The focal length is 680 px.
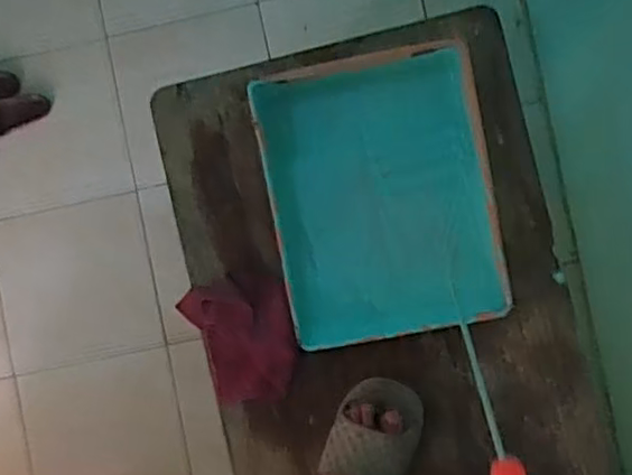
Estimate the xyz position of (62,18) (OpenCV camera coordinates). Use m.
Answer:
(-0.696, -0.601, 1.853)

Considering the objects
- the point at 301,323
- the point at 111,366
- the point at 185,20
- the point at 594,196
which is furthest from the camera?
the point at 185,20

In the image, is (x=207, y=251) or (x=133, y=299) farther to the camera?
(x=133, y=299)

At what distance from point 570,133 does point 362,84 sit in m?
0.848

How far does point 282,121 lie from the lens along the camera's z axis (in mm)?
885

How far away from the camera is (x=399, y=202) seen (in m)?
0.899

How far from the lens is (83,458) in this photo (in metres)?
1.742

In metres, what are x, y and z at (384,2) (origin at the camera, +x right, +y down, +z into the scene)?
(0.182, -0.621, 1.786)

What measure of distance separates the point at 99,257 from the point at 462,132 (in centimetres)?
121.0

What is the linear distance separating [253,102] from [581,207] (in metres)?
1.006

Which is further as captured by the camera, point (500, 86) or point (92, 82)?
point (92, 82)

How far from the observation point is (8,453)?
1.751 m

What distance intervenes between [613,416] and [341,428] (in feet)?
3.130

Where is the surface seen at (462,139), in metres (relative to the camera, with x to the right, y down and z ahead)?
(0.193, -0.129, 0.890)

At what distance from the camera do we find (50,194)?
182.8 centimetres

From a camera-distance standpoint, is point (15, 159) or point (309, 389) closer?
point (309, 389)

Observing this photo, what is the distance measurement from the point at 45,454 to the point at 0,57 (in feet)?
3.510

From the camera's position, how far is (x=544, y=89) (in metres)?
1.635

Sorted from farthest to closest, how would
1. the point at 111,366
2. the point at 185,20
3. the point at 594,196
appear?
the point at 185,20 > the point at 111,366 > the point at 594,196

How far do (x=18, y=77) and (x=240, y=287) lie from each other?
126.2 centimetres

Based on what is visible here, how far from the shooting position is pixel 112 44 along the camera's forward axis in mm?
1878

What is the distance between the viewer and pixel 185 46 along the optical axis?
1.942 meters

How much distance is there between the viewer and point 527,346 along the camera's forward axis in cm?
89.8
